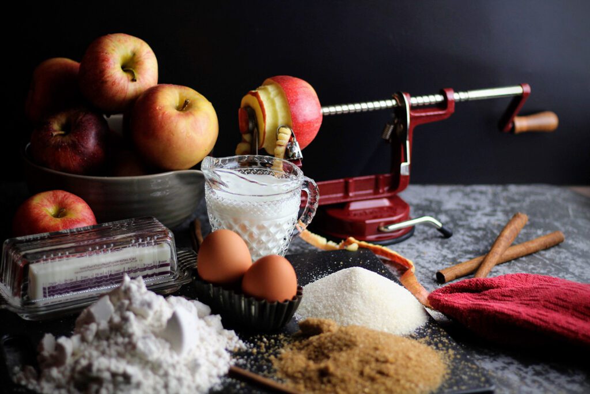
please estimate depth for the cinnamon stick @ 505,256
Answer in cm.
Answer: 82.5 centimeters.
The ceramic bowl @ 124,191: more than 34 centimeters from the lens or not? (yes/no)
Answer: Yes.
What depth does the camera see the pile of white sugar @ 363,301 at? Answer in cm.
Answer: 69.6 centimeters.
